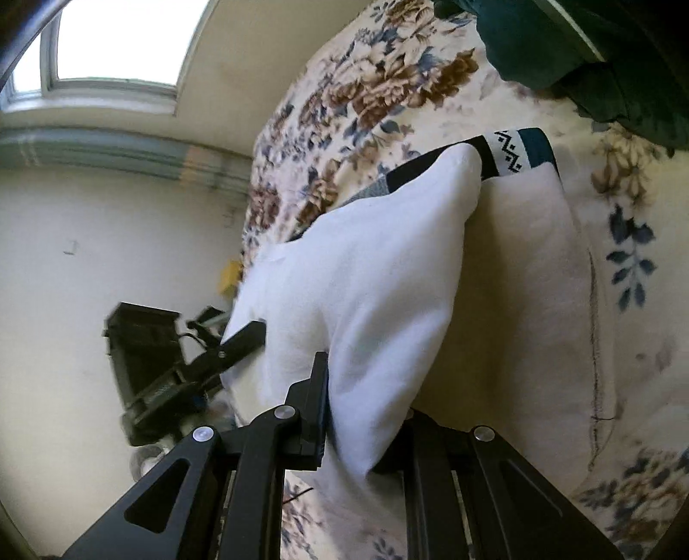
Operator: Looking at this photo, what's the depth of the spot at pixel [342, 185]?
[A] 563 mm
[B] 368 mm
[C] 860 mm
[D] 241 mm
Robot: B
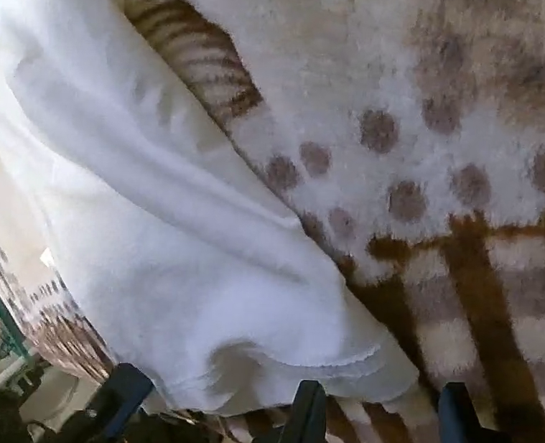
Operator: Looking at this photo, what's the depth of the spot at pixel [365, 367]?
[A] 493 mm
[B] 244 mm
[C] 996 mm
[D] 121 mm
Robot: D
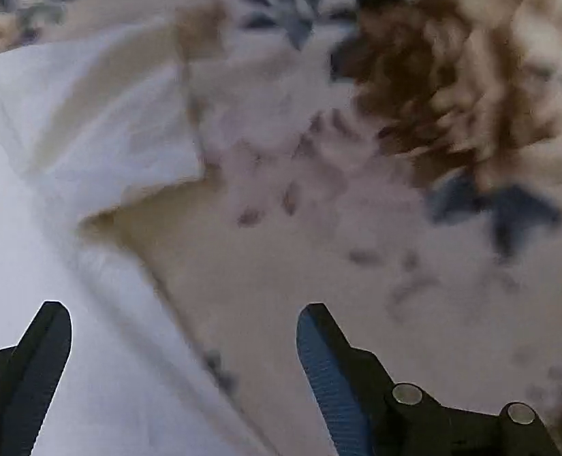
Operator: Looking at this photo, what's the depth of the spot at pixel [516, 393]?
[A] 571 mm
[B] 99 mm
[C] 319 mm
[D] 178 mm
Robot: D
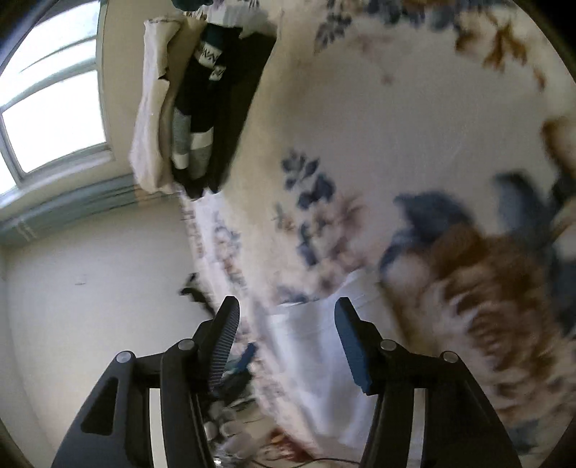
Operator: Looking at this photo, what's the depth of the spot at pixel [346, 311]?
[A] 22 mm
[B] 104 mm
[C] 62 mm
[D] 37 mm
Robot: B
